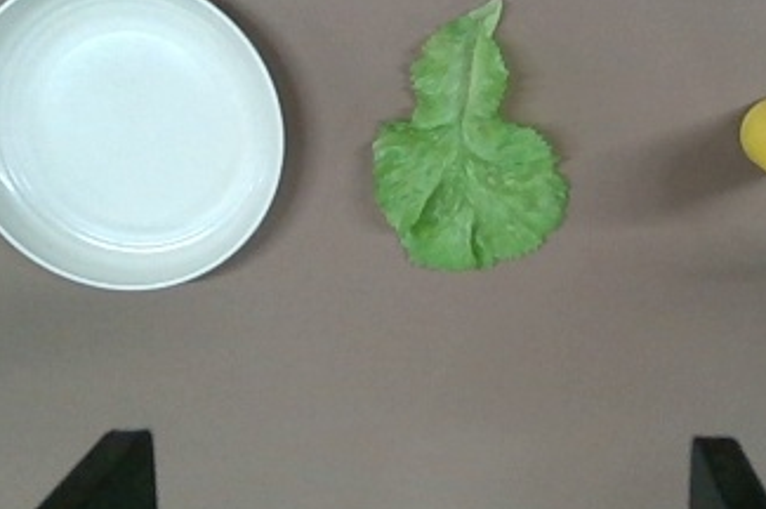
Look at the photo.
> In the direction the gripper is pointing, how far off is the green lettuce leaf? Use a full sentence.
The approach-axis offset between the TCP and the green lettuce leaf is 0.402 meters.
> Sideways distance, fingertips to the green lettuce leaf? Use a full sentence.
The side offset from the fingertips to the green lettuce leaf works out to 0.003 meters right.
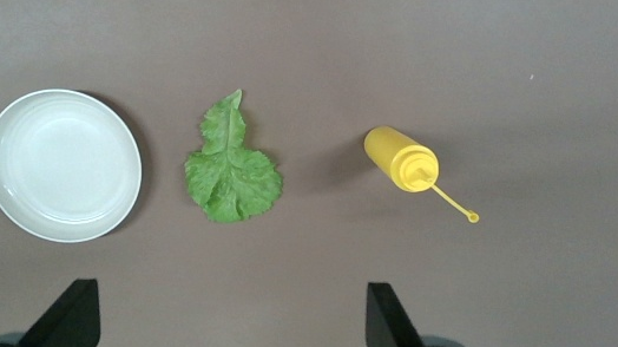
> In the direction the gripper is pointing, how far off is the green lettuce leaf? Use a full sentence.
The approach-axis offset between the TCP and the green lettuce leaf is 0.412 meters.
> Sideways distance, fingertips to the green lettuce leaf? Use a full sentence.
The side offset from the fingertips to the green lettuce leaf works out to 0.027 meters left.
